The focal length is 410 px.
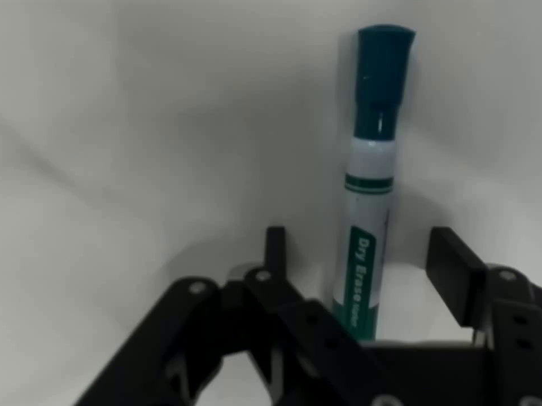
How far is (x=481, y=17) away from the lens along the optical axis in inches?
5.48

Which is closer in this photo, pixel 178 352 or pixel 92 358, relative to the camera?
pixel 178 352

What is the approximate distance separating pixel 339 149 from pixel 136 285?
10.1 cm

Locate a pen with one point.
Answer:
(370,183)

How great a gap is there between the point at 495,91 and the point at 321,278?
0.322 ft

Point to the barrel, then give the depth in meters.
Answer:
[361, 259], 0.155 meters

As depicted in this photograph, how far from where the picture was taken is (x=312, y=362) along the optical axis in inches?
3.21

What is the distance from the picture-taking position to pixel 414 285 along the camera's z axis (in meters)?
0.18

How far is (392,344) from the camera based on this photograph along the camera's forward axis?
97 mm

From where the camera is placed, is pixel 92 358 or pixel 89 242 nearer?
pixel 89 242

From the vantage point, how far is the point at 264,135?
154 mm

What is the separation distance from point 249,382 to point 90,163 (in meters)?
0.12

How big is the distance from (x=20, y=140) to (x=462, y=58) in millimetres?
161

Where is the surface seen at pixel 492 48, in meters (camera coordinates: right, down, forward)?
(0.077, -0.054, 0.143)

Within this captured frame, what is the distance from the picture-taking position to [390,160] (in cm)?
14.5

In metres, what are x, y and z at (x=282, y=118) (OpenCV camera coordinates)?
(0.004, -0.031, 0.151)

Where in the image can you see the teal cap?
(384, 67)

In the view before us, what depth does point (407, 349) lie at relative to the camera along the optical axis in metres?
0.10

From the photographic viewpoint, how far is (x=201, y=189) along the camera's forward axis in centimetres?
16.1

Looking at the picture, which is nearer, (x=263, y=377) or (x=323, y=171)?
(x=263, y=377)
